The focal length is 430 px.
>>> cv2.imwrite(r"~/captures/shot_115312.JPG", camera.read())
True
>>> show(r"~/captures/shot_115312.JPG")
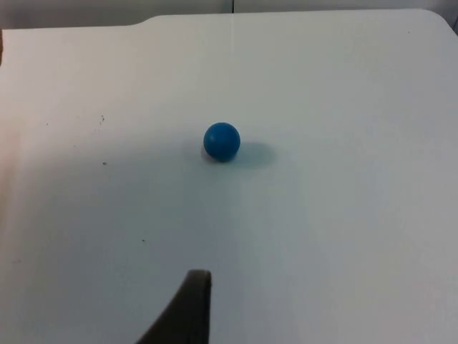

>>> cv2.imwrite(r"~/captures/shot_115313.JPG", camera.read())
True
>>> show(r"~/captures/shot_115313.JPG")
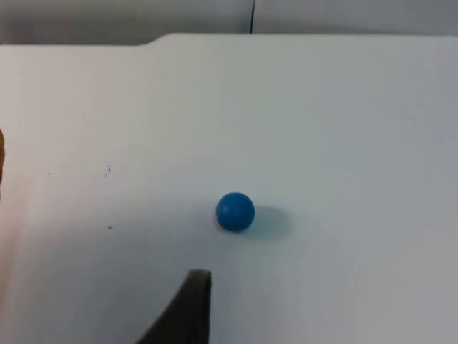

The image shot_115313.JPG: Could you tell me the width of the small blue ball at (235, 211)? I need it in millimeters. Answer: 40
